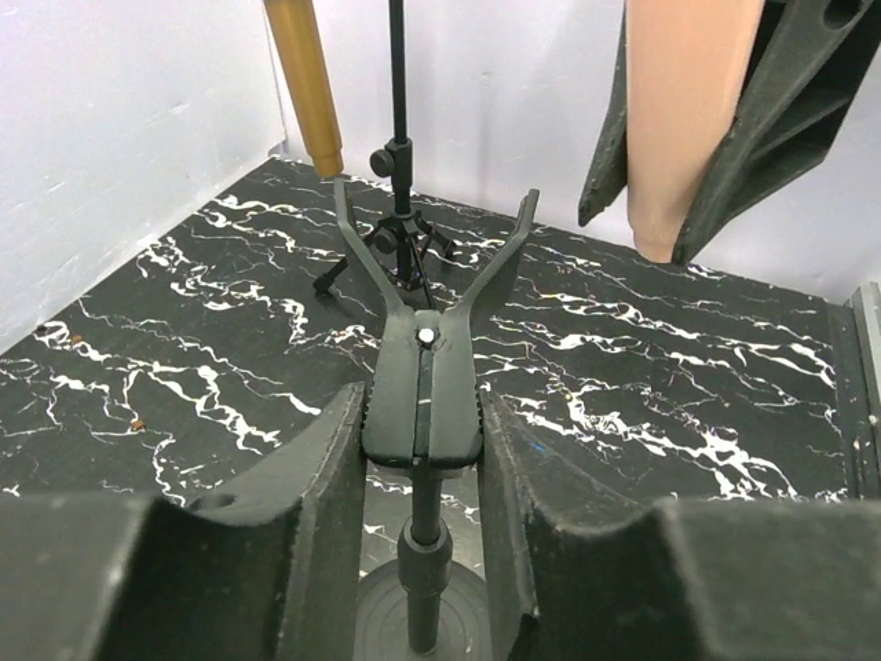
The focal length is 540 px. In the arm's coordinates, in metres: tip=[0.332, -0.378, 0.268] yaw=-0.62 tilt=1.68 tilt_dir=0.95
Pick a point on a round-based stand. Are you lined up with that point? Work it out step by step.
Round-based stand: at (380, 630)
Going straight down, the gripper lands at: (423, 400)
Offset right in the picture ≈ -0.024 m
Offset up in the picture ≈ 0.018 m (as if seen from straight overhead; perspective puts the point's pixel below the landing spot)
Picture right, in the arm's axes = (cos(yaw), sin(yaw)) = (cos(-0.62), sin(-0.62)) = (0.814, -0.581)
Picture up, in the arm's axes = (-sin(yaw), cos(yaw)) = (0.581, 0.814)
Move = offset right × picture right + offset up × picture up = -0.024 × (0.814, -0.581) + 0.018 × (0.581, 0.814) = (-0.009, 0.029) m
New position = tip + move = (0.332, -0.378) + (-0.009, 0.029) = (0.323, -0.349) m
Distance to move = √((-0.009)² + 0.029²) = 0.030 m
Lined up (within 0.02 m)? 0.030 ≥ 0.02, so no
